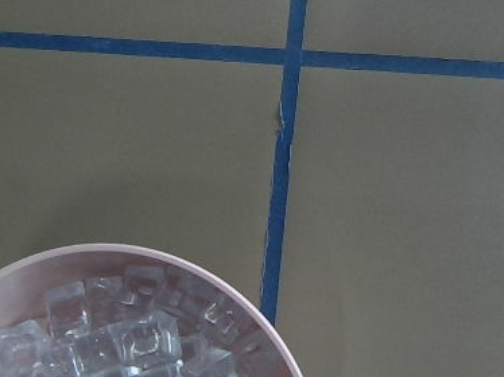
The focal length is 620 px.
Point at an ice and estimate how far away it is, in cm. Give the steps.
Position in the image: (64, 300)
Edges: (63, 286), (70, 334)
Apparent size = √((70 − 63)² + (334 − 286)²) = 49 px
Real size ≈ 2.5 cm
Distance from the camera = focal length × real size / apparent size = 620 × 2.5 / 49 = 31.6 cm
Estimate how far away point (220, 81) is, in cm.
38.5
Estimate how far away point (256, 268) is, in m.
0.372
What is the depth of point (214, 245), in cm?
37.6
